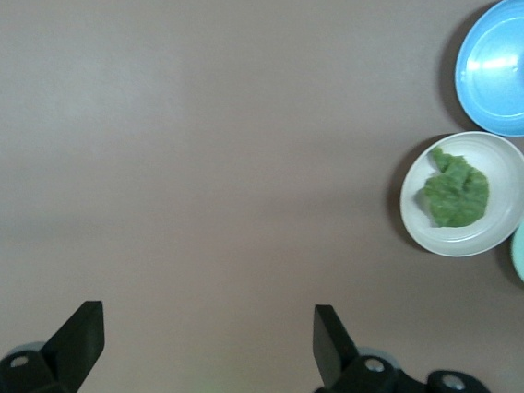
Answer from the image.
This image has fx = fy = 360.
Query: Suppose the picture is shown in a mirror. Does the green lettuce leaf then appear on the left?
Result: Yes.
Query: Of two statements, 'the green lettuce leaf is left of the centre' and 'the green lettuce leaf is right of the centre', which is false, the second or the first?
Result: The first.
